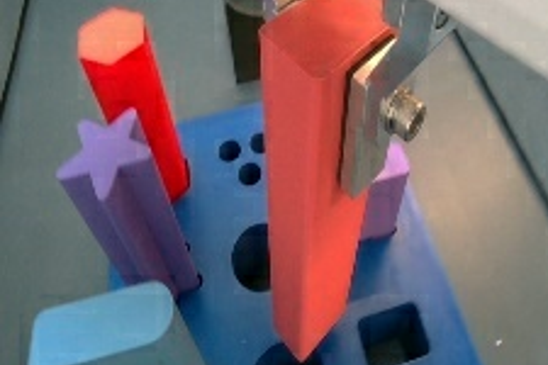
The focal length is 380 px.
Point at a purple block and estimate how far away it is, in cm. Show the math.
Location: (115, 186)
Edge pixels: (89, 224), (166, 194)
Size in pixels = √((166 − 89)² + (224 − 194)²) = 83 px
Real size ≈ 4.2 cm
Distance = focal length × real size / size in pixels = 380 × 4.2 / 83 = 19.2 cm
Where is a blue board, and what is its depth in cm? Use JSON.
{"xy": [388, 349], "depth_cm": 29.0}
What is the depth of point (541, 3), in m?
0.063
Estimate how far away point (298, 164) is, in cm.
13.6
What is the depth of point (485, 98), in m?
0.414
